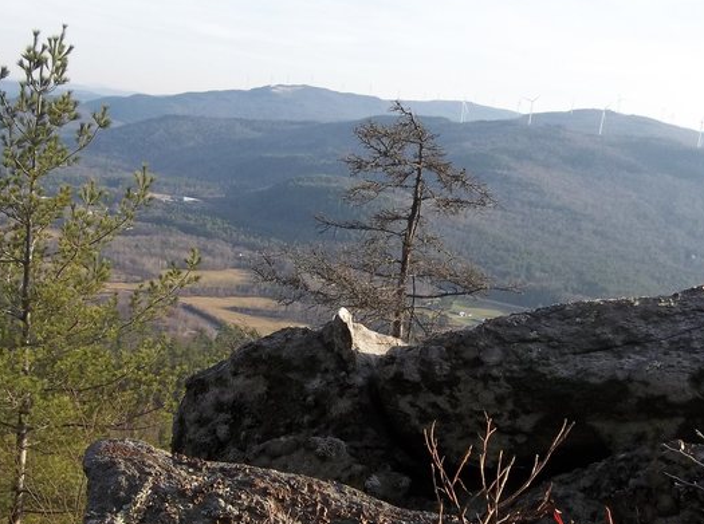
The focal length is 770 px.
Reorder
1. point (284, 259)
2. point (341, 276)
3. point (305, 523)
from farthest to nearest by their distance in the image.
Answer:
point (284, 259) > point (341, 276) > point (305, 523)

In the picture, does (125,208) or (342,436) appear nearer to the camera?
(342,436)

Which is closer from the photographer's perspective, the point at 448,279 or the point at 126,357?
the point at 126,357

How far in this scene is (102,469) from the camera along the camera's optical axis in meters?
4.02

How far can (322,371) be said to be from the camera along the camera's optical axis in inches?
281

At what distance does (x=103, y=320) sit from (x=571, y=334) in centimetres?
912

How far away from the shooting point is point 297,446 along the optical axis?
20.9 feet

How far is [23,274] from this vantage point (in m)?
12.7

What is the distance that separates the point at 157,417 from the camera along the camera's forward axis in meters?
17.6

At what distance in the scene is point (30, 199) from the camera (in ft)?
40.0

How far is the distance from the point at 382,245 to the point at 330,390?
901 centimetres

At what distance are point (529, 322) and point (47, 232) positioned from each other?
9.38 meters

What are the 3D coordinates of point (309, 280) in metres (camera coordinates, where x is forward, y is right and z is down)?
(16.21, -0.91, 0.40)

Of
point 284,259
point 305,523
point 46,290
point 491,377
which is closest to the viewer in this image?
point 305,523

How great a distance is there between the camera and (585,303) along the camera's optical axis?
6.72 meters

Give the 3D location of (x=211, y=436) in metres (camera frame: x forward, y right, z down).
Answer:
(7.14, -1.32, 1.64)

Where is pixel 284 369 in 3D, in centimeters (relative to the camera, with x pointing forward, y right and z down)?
(726, -64, 102)

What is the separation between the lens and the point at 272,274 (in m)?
15.5

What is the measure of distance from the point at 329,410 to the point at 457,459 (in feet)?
4.25

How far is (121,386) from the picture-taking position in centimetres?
1344

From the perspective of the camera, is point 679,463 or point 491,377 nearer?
point 679,463

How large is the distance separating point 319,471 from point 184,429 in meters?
1.82

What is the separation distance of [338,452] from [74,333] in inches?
317
